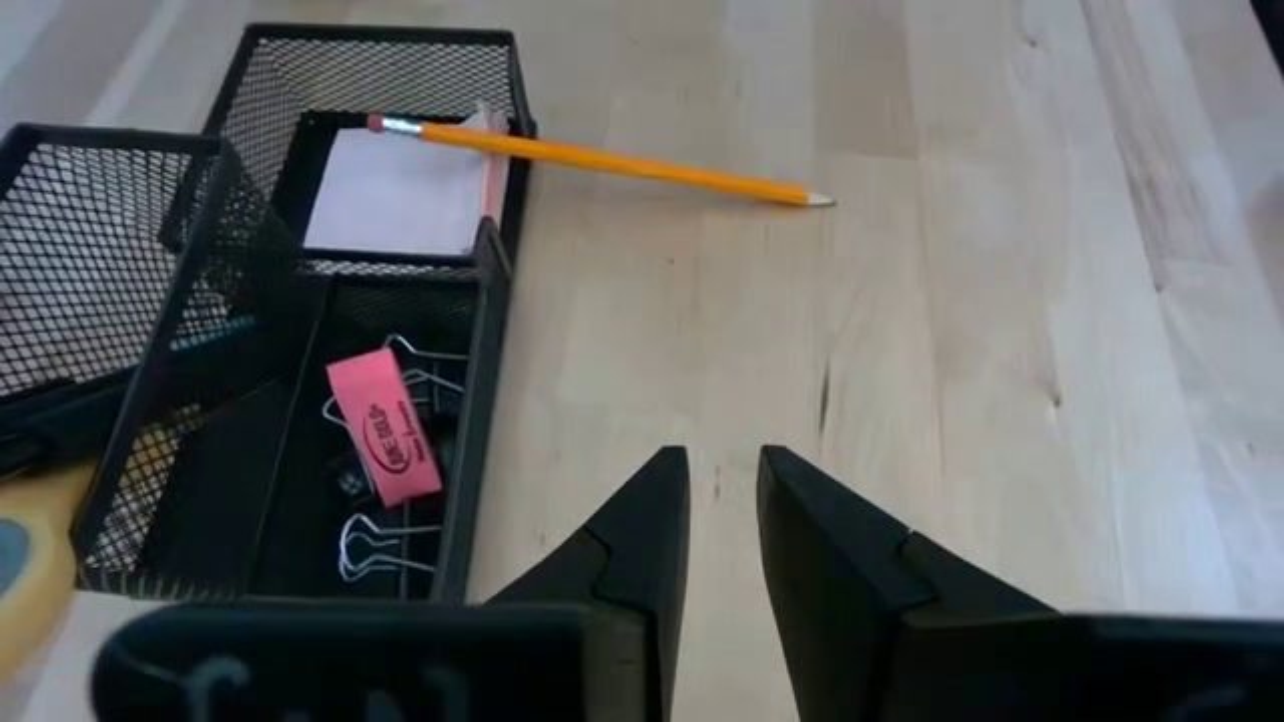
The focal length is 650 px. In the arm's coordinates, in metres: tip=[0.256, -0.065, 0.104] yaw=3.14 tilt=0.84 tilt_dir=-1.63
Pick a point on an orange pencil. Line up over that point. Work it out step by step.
Orange pencil: pixel (564, 153)
Where the gripper would land: (659, 589)
Gap right in the picture ≈ -0.037 m
Gap up in the picture ≈ 0.160 m
Picture right, in the arm's axes = (cos(yaw), sin(yaw)) = (cos(3.14), sin(3.14)) = (-1.000, 0.002)
Picture up, in the arm's axes = (-sin(yaw), cos(yaw)) = (-0.002, -1.000)
Move = gap right × picture right + gap up × picture up = -0.037 × (-1.000, 0.002) + 0.160 × (-0.002, -1.000) = (0.037, -0.160) m
Goal = tip + move = (0.256, -0.065) + (0.037, -0.160) = (0.293, -0.225) m
Distance to move = √(0.037² + (-0.160)²) = 0.164 m
Lined up before moving (within 0.02 m)? 0.164 ≥ 0.02, so no
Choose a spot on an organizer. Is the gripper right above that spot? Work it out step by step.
Organizer: pixel (317, 77)
Where the gripper would land: (659, 589)
Gap right in the picture ≈ -0.141 m
Gap up in the picture ≈ 0.199 m
Picture right, in the arm's axes = (cos(yaw), sin(yaw)) = (cos(3.14), sin(3.14)) = (-1.000, 0.002)
Picture up, in the arm's axes = (-sin(yaw), cos(yaw)) = (-0.002, -1.000)
Move = gap right × picture right + gap up × picture up = -0.141 × (-1.000, 0.002) + 0.199 × (-0.002, -1.000) = (0.141, -0.199) m
Goal = tip + move = (0.256, -0.065) + (0.141, -0.199) = (0.397, -0.264) m
Distance to move = √(0.141² + (-0.199)²) = 0.244 m
Lined up (within 0.02 m)? 0.244 ≥ 0.02, so no
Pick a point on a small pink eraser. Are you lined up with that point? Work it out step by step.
Small pink eraser: pixel (390, 440)
Where the gripper would land: (659, 589)
Gap right in the picture ≈ -0.084 m
Gap up in the picture ≈ 0.040 m
Picture right, in the arm's axes = (cos(yaw), sin(yaw)) = (cos(3.14), sin(3.14)) = (-1.000, 0.002)
Picture up, in the arm's axes = (-sin(yaw), cos(yaw)) = (-0.002, -1.000)
Move = gap right × picture right + gap up × picture up = -0.084 × (-1.000, 0.002) + 0.040 × (-0.002, -1.000) = (0.084, -0.040) m
Goal = tip + move = (0.256, -0.065) + (0.084, -0.040) = (0.340, -0.105) m
Distance to move = √(0.084² + (-0.040)²) = 0.093 m
Lined up (within 0.02 m)? 0.093 ≥ 0.02, so no
